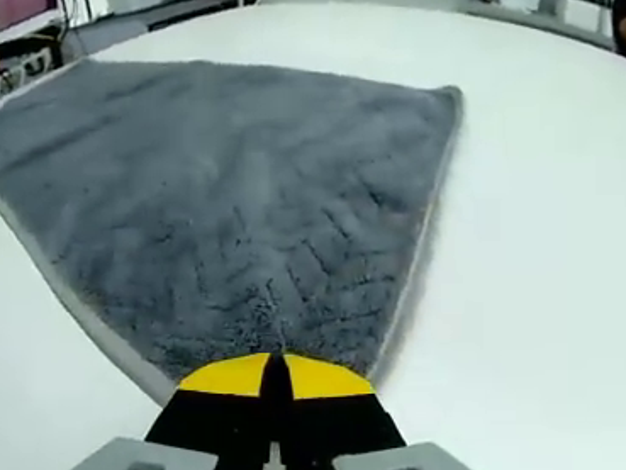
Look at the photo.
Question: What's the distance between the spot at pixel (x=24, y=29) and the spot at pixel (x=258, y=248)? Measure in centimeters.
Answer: About 94 centimeters, straight-line.

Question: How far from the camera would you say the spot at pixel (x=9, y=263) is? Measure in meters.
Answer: The depth is 0.16 meters.

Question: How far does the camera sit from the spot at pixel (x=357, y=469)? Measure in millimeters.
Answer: Its depth is about 62 millimeters.

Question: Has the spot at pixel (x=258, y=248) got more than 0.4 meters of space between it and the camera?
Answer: No

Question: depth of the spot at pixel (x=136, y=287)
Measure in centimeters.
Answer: That's 15 centimeters.

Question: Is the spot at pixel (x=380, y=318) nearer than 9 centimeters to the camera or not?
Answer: No

